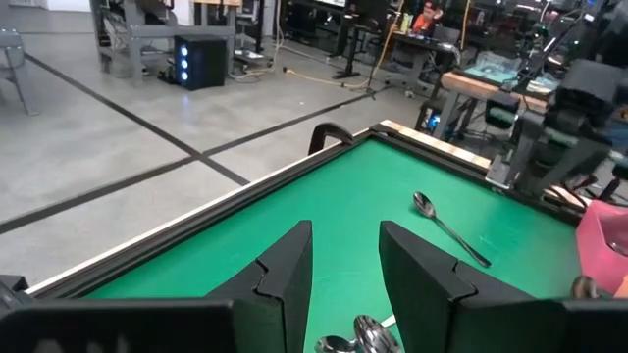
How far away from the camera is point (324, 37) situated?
17.628ft

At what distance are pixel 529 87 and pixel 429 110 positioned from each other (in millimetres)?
896

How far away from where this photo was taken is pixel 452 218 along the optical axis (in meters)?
0.56

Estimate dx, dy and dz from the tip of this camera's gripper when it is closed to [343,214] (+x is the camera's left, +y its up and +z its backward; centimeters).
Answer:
(-3.3, -3.7, -40.2)

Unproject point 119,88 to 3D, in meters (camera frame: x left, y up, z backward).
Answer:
(1.792, 0.822, -2.850)

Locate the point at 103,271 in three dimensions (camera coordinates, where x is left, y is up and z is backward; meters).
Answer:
(0.223, -0.096, -0.329)

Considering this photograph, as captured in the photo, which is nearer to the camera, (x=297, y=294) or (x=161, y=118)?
(x=297, y=294)

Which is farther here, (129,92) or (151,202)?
(129,92)

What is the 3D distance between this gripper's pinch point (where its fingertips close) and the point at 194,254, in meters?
0.33

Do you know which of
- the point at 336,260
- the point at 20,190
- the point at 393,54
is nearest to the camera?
the point at 336,260

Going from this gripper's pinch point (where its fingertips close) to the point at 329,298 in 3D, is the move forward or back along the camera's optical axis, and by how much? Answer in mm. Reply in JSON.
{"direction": "forward", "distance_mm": 258}

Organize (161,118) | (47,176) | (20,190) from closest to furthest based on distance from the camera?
(20,190), (47,176), (161,118)

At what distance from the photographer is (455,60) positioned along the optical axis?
3451 mm

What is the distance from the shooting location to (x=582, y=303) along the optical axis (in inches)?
1.38

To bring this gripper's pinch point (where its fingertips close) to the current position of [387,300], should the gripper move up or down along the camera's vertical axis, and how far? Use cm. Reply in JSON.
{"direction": "down", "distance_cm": 12.6}

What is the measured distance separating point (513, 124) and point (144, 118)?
8.653 feet

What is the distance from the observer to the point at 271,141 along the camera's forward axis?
2515 mm

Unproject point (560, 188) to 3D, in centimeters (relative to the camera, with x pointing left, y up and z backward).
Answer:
(-53.4, -2.0, -68.9)

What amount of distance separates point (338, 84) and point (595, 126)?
13.348 ft

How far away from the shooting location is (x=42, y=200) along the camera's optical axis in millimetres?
1542

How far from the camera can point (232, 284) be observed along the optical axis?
64 mm

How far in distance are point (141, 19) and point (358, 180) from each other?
9.864ft

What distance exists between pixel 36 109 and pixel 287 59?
334.0 cm

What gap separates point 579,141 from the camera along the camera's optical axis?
0.35 metres

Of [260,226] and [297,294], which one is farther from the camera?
[260,226]

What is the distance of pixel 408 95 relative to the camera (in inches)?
170.50

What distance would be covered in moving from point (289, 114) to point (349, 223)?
2688 mm
